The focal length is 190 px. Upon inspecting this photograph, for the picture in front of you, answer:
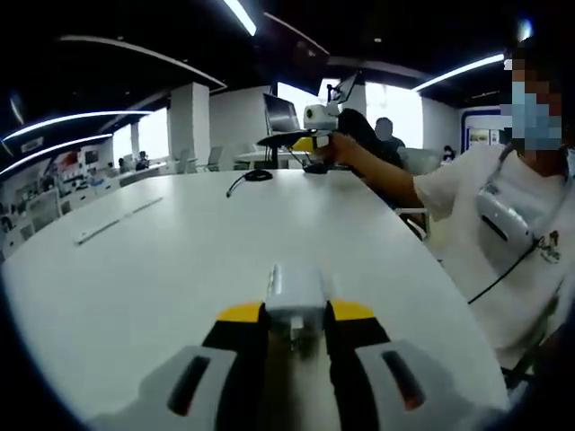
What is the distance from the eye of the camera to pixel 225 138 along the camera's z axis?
4614 mm

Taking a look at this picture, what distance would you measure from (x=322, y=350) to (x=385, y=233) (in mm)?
193

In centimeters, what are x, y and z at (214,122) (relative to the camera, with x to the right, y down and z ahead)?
(-213.3, -254.6, 449.7)

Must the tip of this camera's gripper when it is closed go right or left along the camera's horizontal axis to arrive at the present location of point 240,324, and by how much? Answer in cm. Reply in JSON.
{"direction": "left", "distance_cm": 2.2}

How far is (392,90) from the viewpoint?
11.683ft

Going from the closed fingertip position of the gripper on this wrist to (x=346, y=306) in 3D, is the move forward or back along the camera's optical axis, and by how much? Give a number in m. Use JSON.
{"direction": "back", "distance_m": 0.031}

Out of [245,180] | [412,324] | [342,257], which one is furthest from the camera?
[245,180]

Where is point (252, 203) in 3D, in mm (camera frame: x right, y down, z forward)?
(-78, -22, 371)

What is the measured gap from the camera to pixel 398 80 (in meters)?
3.199

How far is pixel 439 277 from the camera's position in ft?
0.460

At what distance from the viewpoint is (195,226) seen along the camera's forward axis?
0.272m

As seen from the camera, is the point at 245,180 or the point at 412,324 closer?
the point at 412,324

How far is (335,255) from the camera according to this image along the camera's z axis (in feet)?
0.649

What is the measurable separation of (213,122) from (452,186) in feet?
18.008

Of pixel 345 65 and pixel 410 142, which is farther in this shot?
pixel 410 142

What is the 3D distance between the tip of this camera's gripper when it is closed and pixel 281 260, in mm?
66

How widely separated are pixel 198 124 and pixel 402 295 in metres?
4.642

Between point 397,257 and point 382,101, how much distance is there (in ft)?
16.692

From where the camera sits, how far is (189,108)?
3275 millimetres

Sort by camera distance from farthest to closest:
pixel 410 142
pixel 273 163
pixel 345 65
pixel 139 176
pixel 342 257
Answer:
pixel 410 142
pixel 345 65
pixel 139 176
pixel 273 163
pixel 342 257

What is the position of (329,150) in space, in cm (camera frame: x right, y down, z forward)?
(9.4, -15.8, 44.2)

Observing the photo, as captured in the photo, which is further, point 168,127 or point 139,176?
point 168,127

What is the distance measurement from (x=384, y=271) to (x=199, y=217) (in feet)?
0.972

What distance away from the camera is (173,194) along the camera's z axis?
47.7cm

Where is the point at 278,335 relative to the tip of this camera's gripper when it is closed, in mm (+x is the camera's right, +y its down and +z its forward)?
(-5, 23, -27)

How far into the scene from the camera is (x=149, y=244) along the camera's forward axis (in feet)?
0.692

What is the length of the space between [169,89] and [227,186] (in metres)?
4.923
